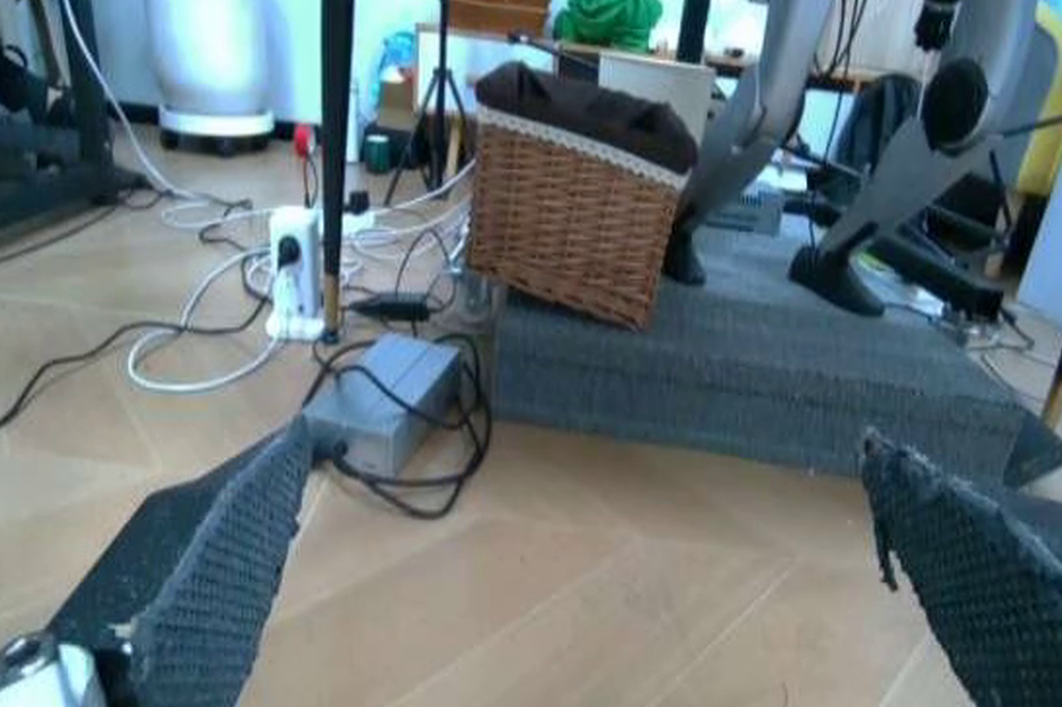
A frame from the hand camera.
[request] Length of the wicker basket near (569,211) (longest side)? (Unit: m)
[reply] 0.282m.
